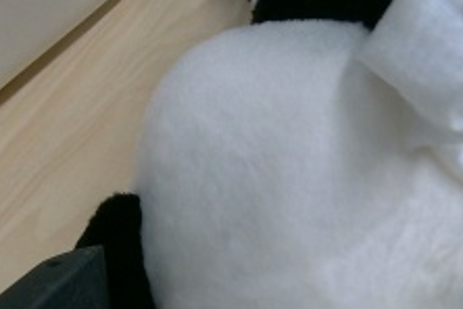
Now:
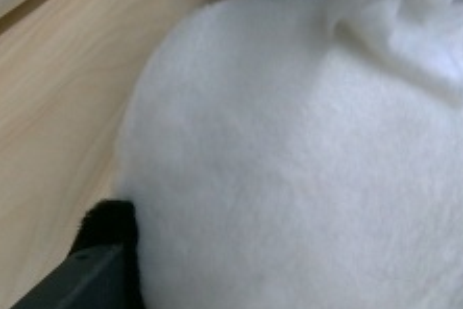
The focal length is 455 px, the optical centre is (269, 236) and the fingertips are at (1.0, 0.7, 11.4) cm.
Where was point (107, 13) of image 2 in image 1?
[148, 34]
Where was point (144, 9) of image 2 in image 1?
[182, 29]
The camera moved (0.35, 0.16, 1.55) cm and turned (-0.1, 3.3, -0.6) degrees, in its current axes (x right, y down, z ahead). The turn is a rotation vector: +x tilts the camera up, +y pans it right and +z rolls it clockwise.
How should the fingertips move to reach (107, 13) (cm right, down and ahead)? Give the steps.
Match in image 1: (148, 34)
Lens distortion: small
Without the rotation = (148, 34) rotated by (0.1, -3.3, 0.6) degrees = (122, 28)
Shift in x = 122 − 107 = 15 px
Pixels from centre = 122 − 269 = -147 px
Depth = (focal length × move right − pixels from centre × move ahead) ÷ shift = (455 × 0.35 − (-147) × 1.55) ÷ 15 = (159.25 − (-227.85)) ÷ 15 = 387.1 ÷ 15 = 25.8 cm
Right of the camera ≈ -9.3 cm
Down from the camera ≈ -12.8 cm
Offset = (right, down, depth) − fingertips = (-9.3, -12.8, 25.8) − (1.0, 0.7, 11.4) = (-10.3, -13.5, 14.4) cm
Would closing now pinch that exact spot? no
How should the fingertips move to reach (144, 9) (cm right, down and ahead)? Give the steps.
Match in image 1: (182, 29)
Lens distortion: small
Without the rotation = (182, 29) rotated by (0.1, -3.3, 0.6) degrees = (157, 24)
Shift in y = 24 − 9 = 15 px
Pixels from centre = 24 − 236 = -212 px
Depth = (focal length × move down − pixels from centre × move ahead) ÷ shift = (455 × 0.16 − (-212) × 1.55) ÷ 15 = (72.8 − (-328.6)) ÷ 15 = 401.4 ÷ 15 = 26.8 cm
Right of the camera = (x − centre x) × depth ÷ focal length = (144 − 269) × 26.8 ÷ 455 = -7.4 cm
Down from the camera = (y − centre y) × depth ÷ focal length = (9 − 236) × 26.8 ÷ 455 = -13.4 cm
Offset = (right, down, depth) − fingertips = (-7.4, -13.4, 26.8) − (1.0, 0.7, 11.4) = (-8.4, -14.1, 15.4) cm
Would closing now pinch that exact spot? no
